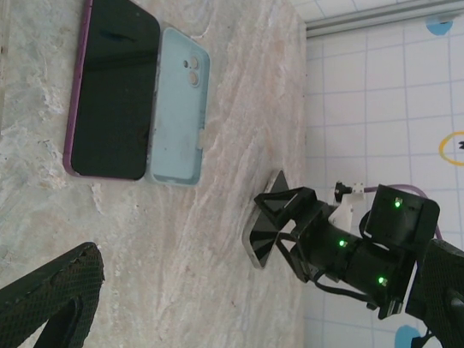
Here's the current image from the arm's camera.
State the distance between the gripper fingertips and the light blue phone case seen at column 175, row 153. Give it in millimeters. My estimate: 251 mm.
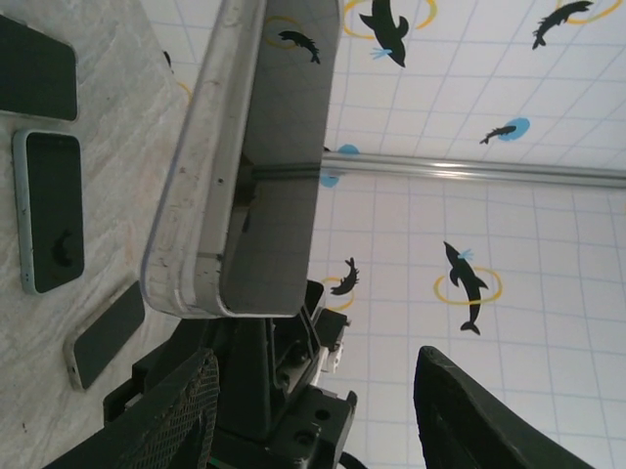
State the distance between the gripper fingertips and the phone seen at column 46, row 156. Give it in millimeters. My estimate: 358 mm.
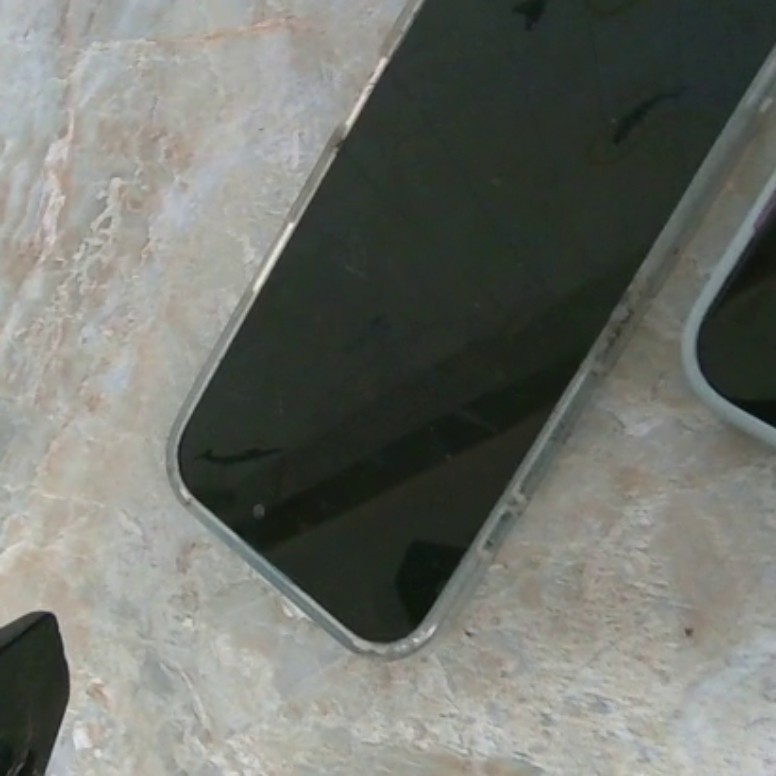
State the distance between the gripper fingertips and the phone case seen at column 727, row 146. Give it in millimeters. My estimate: 98 mm.
